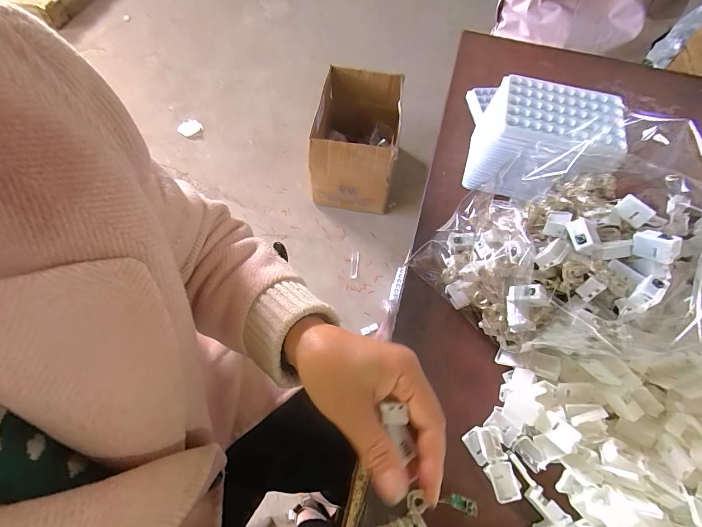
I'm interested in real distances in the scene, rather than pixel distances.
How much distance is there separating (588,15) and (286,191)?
0.990m

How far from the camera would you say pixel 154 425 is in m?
0.226

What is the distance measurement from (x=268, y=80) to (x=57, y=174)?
162.2 centimetres

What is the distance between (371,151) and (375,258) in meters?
0.361

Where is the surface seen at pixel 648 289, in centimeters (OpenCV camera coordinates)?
(21.5, 1.9, 24.7)

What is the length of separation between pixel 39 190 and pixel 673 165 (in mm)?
468

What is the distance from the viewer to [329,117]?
1.357 m

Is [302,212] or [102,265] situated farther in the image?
[302,212]

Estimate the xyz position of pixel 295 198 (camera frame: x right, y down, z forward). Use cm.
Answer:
(-21.3, -24.9, 130.3)

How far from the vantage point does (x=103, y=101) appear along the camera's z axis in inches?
7.82

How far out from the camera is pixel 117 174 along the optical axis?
0.198m

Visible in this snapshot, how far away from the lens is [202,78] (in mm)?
1602

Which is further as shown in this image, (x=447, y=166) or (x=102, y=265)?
(x=447, y=166)

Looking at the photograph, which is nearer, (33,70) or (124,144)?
(33,70)

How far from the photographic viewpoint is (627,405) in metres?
0.274

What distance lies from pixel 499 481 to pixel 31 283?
35.0cm

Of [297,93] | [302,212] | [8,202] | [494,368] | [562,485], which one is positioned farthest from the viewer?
[297,93]

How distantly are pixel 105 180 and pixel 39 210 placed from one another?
0.113 feet

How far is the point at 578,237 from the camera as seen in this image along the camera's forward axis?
275mm

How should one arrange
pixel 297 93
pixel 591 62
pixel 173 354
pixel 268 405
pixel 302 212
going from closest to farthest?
1. pixel 173 354
2. pixel 268 405
3. pixel 591 62
4. pixel 302 212
5. pixel 297 93

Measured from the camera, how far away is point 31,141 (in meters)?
0.171

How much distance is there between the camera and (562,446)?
0.269 m

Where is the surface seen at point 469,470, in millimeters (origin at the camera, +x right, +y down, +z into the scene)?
(104, 181, 300)
